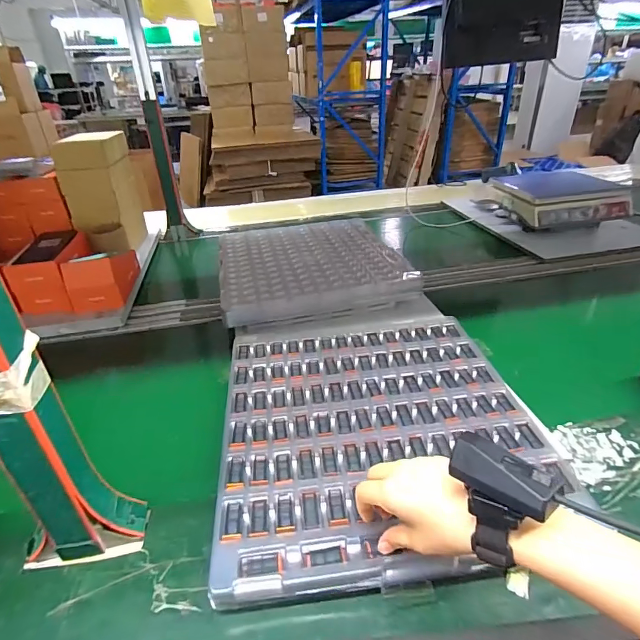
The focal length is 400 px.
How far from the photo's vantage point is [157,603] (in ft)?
1.32

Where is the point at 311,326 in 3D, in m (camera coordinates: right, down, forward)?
(-0.017, 0.008, 0.761)

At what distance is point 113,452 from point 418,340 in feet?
3.16

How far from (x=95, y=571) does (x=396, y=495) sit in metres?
0.33

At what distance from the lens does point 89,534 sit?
425 millimetres

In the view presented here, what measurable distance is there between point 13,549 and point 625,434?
0.76 metres

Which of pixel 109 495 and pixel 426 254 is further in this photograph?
pixel 426 254

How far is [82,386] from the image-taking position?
1066mm

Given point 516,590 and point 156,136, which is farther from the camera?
point 156,136

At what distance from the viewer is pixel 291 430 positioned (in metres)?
0.53

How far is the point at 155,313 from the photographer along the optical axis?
88.6cm

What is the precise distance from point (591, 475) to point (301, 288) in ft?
1.68

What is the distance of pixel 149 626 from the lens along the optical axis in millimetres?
390

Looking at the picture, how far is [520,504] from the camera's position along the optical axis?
0.901 ft

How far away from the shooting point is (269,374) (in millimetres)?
621

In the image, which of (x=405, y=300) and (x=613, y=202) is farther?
(x=613, y=202)

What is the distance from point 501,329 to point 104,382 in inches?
84.69

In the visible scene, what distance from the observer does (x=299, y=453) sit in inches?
19.54

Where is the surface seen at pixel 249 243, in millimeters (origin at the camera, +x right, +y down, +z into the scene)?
(-175, -191, 961)

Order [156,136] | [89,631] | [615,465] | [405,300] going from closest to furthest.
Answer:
[89,631], [615,465], [405,300], [156,136]

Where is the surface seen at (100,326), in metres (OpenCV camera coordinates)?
(-0.447, 0.009, 0.801)

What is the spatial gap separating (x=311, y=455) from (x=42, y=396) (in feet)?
0.96

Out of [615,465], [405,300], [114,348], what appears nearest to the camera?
[615,465]
